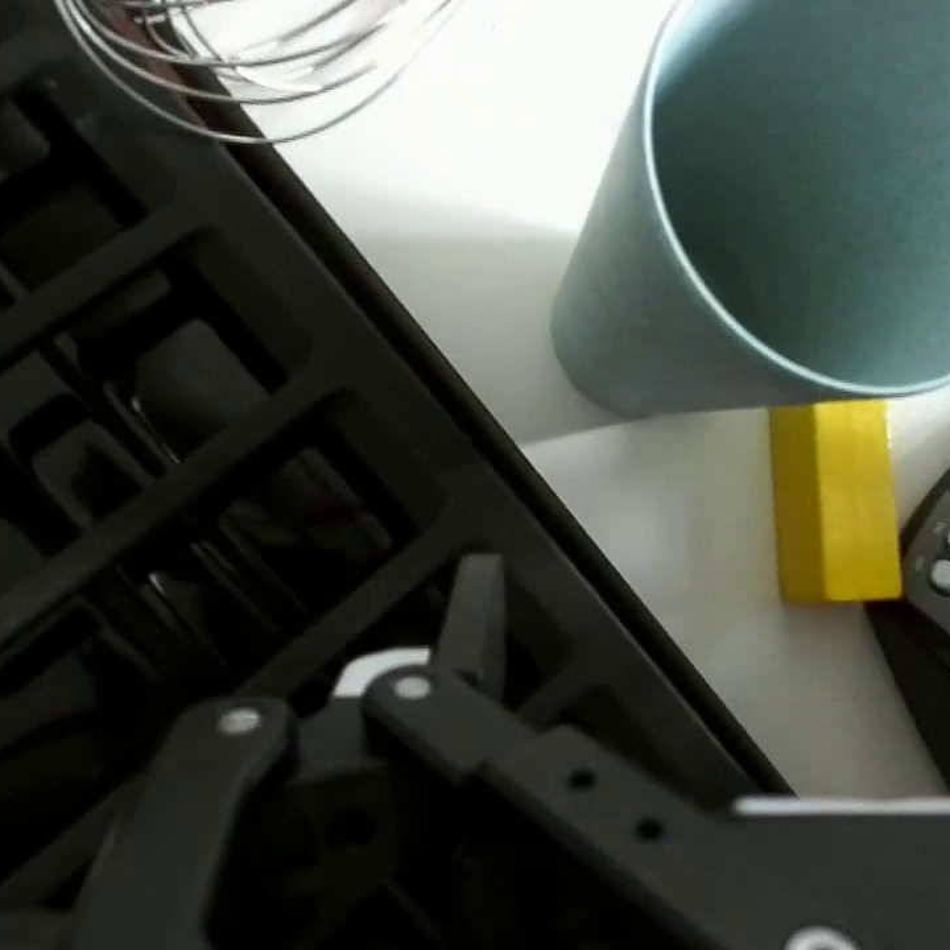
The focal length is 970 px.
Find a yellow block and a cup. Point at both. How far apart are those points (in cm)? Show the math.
Yellow block: at (841, 502), depth ≈ 29.2 cm
Cup: at (816, 210), depth ≈ 22.8 cm
Offset across the image ≈ 7.4 cm
Depth offset = 29.2 - 22.8 = 6.4 cm
Distance = √(offset across the image² + depth offset²) = √(7.4² + 6.4²) = 9.8 cm
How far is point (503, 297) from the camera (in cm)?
29.4
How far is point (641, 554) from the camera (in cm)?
30.1
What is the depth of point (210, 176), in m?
0.242
